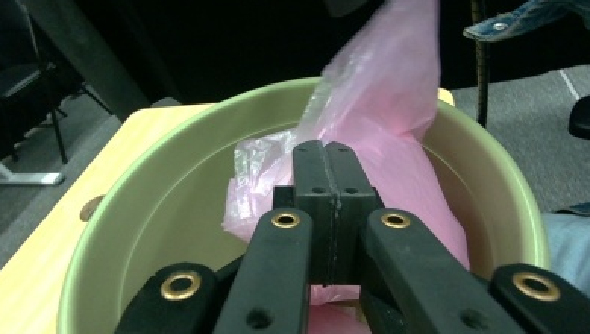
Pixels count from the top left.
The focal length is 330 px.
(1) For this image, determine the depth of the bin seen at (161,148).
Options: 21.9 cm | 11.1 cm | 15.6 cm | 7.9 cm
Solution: 21.9 cm
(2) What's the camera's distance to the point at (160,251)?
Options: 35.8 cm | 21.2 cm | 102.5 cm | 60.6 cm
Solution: 21.2 cm
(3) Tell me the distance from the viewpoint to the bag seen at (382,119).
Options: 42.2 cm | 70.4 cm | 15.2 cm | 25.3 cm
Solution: 15.2 cm
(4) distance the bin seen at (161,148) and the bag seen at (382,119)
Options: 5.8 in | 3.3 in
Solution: 5.8 in
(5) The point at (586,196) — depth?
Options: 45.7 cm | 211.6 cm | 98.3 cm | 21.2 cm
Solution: 98.3 cm
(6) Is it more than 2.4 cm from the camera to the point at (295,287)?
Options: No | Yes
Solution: Yes
